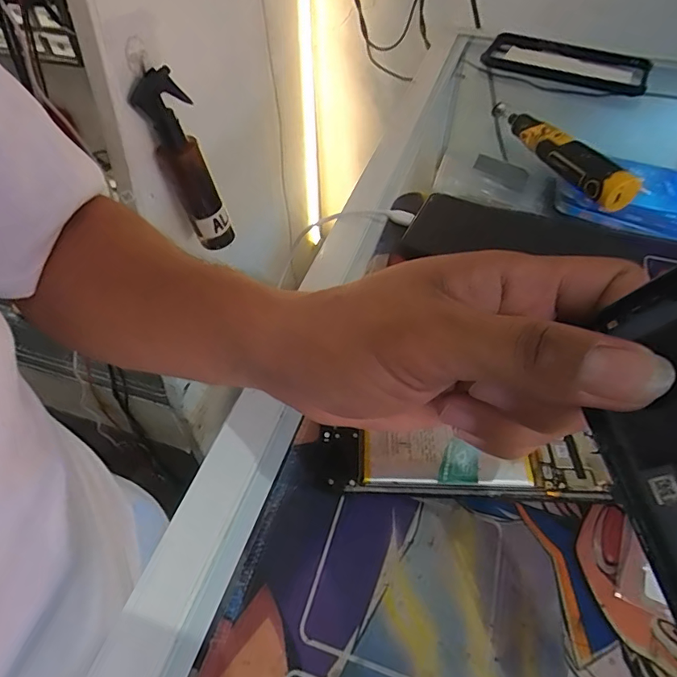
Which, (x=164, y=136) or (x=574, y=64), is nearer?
(x=164, y=136)

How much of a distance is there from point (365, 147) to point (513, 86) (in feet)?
0.91

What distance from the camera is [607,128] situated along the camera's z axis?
2.139 feet

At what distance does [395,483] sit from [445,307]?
0.384 ft

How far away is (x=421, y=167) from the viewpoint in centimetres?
77.9

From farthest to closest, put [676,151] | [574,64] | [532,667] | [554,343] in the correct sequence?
1. [676,151]
2. [574,64]
3. [532,667]
4. [554,343]

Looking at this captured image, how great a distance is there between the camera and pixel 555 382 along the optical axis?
0.14 m

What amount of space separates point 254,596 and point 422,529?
0.08 m

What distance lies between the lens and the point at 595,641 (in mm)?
198

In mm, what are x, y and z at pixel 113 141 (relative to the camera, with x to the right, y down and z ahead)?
(-181, -159, 388)

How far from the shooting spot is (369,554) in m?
0.22

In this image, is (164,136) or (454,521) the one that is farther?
(164,136)

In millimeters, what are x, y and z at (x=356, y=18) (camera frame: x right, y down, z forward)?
(22, -392, 591)

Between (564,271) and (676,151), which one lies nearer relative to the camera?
(564,271)

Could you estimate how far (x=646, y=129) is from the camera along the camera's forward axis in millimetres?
641

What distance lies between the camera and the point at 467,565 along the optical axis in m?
0.22

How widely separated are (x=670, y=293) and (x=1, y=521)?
239mm

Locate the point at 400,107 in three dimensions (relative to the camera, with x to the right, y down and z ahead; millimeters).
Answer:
(90, -337, 702)

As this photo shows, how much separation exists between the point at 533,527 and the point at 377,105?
661 millimetres

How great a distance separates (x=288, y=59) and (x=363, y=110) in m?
0.18

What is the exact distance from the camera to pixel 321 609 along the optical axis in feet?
0.68

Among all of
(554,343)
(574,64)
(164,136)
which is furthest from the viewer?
(574,64)

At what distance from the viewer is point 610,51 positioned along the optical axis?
21.10 inches
